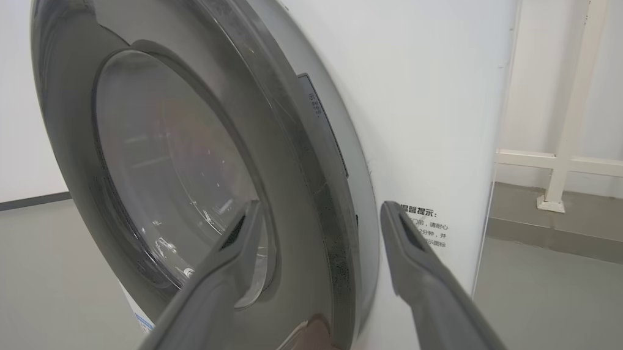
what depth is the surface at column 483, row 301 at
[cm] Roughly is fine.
70 centimeters
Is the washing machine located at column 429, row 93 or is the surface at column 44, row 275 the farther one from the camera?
the surface at column 44, row 275
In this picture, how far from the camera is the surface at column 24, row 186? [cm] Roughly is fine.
118 centimeters
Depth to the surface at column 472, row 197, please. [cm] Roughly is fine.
17 centimeters
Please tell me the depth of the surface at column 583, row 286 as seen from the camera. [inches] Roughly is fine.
29 inches
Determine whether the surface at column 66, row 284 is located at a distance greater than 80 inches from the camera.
nope
